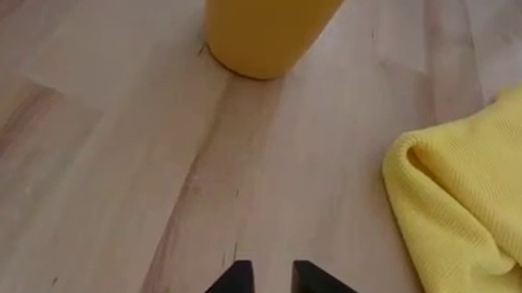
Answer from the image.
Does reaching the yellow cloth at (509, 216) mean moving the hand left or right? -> Right.
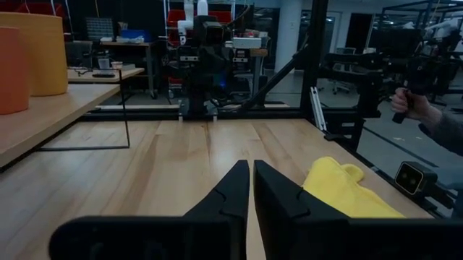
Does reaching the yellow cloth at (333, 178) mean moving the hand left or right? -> Right.
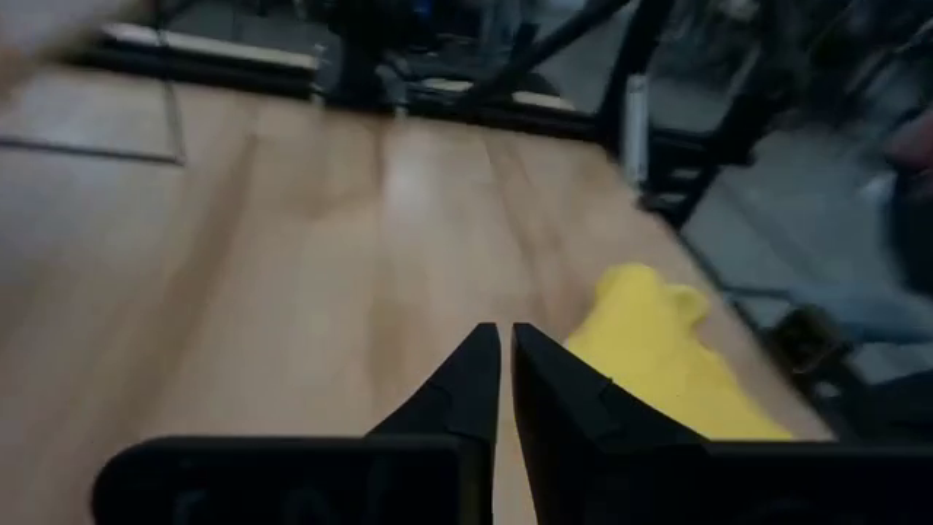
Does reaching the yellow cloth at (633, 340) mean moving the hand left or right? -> Right.
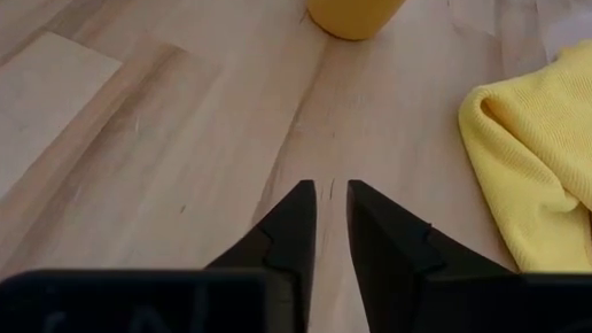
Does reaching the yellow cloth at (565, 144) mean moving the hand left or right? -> Right.
